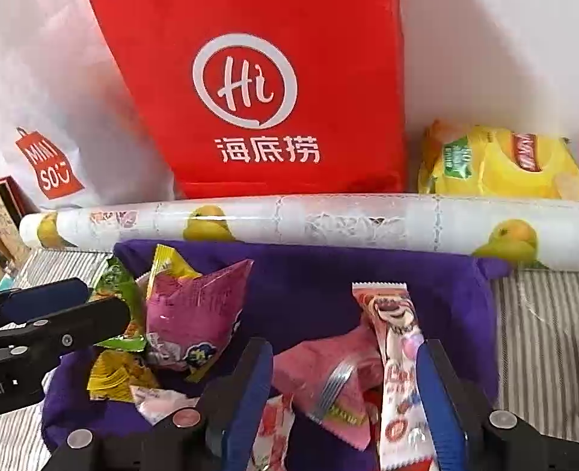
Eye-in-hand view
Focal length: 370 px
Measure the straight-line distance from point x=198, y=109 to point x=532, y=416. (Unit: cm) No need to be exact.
roughly 35 centimeters
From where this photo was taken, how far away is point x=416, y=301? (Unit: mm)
roughly 267 millimeters
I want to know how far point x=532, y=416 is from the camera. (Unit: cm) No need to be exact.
roughly 20 centimeters
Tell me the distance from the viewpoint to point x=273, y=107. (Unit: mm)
roughly 272 millimeters
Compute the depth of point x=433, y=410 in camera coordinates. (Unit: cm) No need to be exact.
roughly 9 centimeters
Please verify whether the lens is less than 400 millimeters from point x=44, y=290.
yes
